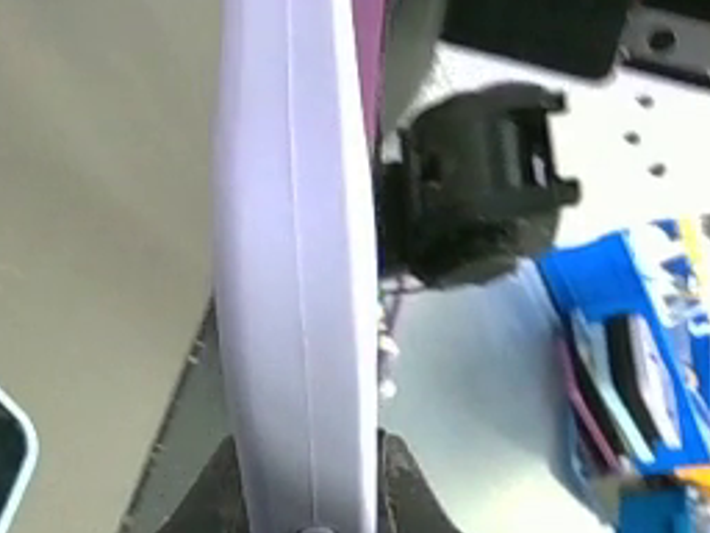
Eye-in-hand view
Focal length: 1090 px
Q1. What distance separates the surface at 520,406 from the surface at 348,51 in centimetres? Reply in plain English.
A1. Just about 80.6 centimetres.

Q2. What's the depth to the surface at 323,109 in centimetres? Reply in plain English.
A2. It's roughly 8.7 centimetres from the lens.

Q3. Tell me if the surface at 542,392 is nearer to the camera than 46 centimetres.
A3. No

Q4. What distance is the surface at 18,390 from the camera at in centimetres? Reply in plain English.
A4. It's 39.1 centimetres away.

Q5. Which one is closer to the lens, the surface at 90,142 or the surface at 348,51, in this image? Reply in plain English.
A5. the surface at 348,51

